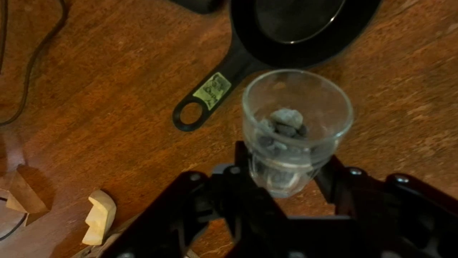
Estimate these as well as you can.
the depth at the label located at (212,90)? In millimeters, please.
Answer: ~184 millimeters
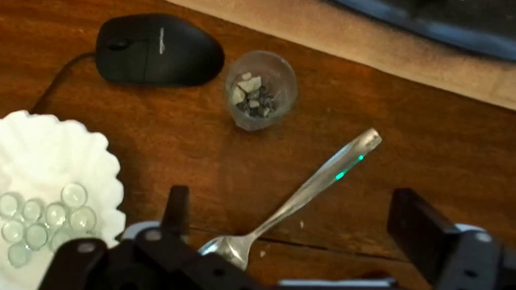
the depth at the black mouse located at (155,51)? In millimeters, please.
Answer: ~296 millimeters
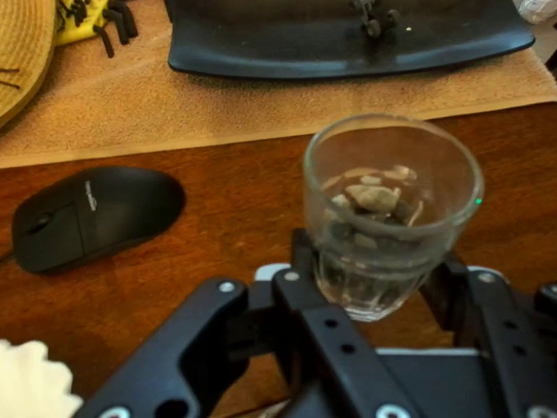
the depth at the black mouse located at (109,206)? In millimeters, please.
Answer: ~256 millimeters
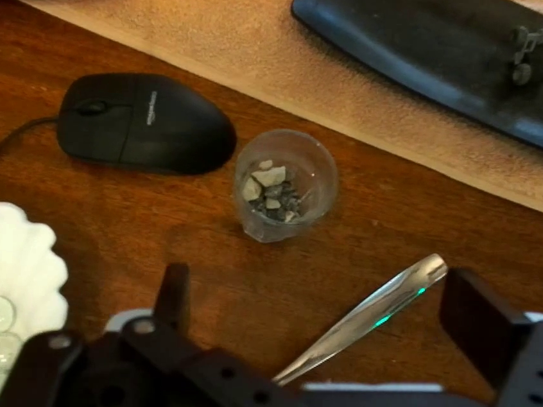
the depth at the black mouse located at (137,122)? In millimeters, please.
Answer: ~267 millimeters
